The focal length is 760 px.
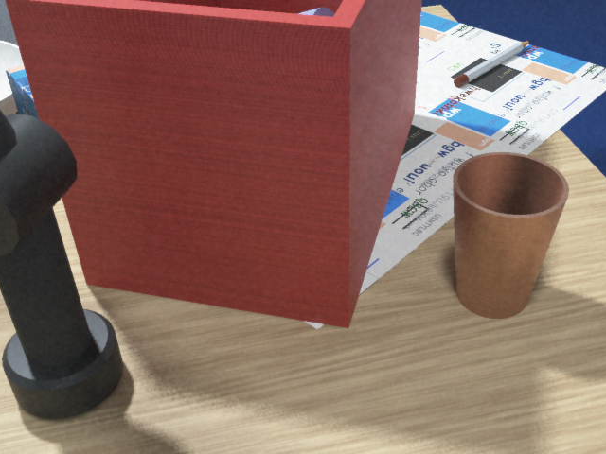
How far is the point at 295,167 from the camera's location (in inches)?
17.86

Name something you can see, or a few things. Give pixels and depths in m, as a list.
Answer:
- cup (500, 239): 0.476 m
- pencil (490, 64): 0.811 m

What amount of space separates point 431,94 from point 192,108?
0.394m

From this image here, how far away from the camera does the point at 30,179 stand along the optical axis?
0.385 meters

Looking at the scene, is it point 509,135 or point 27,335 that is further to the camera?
point 509,135

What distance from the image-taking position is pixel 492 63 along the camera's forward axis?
2.671 feet

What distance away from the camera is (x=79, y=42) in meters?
0.440

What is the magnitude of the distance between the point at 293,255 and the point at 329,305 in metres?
0.046

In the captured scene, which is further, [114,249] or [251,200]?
[114,249]

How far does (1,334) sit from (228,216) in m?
0.186

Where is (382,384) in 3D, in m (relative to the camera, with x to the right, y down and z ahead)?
(0.051, 0.101, 0.488)

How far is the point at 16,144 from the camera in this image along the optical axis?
390 mm

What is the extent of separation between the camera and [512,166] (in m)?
0.518

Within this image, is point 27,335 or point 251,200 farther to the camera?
point 251,200

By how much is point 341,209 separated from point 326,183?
0.021 metres

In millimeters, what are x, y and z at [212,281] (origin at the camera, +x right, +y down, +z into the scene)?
(-63, 38, 533)

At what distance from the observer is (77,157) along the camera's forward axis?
1.624 feet

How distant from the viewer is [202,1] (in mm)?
678
